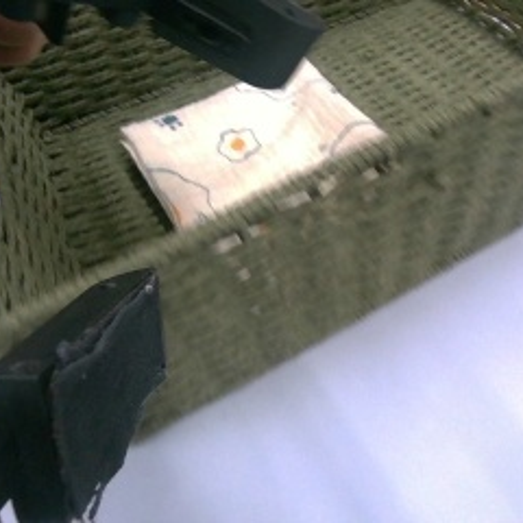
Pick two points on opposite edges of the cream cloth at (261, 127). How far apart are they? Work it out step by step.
Physical size ≈ 13.4 cm
Edges: (148, 181), (337, 92)
Apparent size = √((337 − 148)² + (181 − 92)²) = 209 px
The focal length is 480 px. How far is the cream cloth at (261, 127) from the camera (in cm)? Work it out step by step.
Depth = focal length × physical size ÷ apparent size = 480 × 13.4 ÷ 209 = 30.8 cm
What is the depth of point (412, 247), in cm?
22.4
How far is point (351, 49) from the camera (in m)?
0.396
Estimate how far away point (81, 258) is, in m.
0.283
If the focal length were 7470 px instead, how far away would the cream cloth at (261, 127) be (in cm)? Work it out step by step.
Depth = focal length × physical size ÷ apparent size = 7470 × 13.4 ÷ 209 = 478.9 cm
